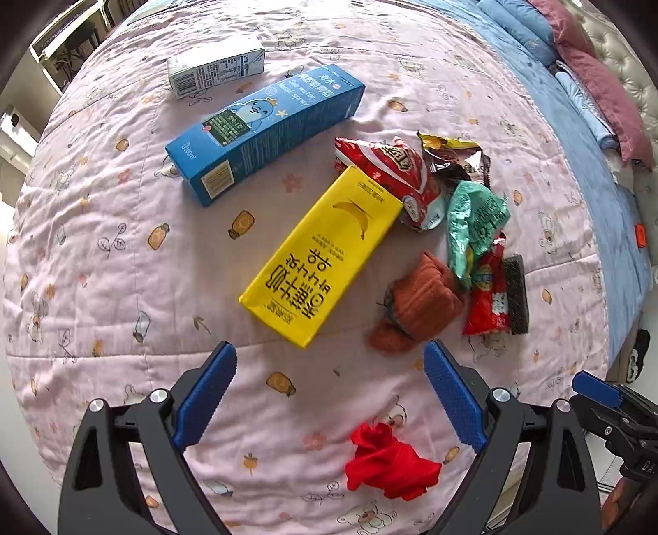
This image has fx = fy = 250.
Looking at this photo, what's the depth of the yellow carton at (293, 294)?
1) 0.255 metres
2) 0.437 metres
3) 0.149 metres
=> 3)
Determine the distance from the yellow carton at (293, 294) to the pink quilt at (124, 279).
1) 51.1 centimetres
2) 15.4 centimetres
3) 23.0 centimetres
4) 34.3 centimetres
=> 2)
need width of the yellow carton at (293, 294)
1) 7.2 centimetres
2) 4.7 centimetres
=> 2)
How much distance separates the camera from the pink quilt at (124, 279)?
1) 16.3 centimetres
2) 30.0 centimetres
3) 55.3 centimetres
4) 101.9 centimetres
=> 1)
